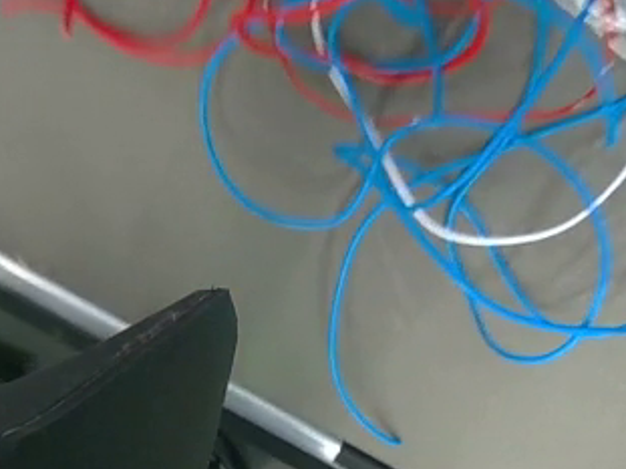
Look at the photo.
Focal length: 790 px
Measured from the camera, the point at (474, 172) is 0.24 meters away.
When the point at (470, 141) and the point at (357, 371) are compared by distance to the camera, the closer is the point at (470, 141).
The point at (361, 3) lies at roughly 0.23 meters from the camera.
Weighing the point at (486, 117) against the point at (526, 453) for camera distance, the nearer is the point at (486, 117).
From the viewpoint of this photo, the point at (304, 256) is 0.27 meters away.
Going straight from the point at (526, 453) to the point at (486, 117) covers 0.13 meters.
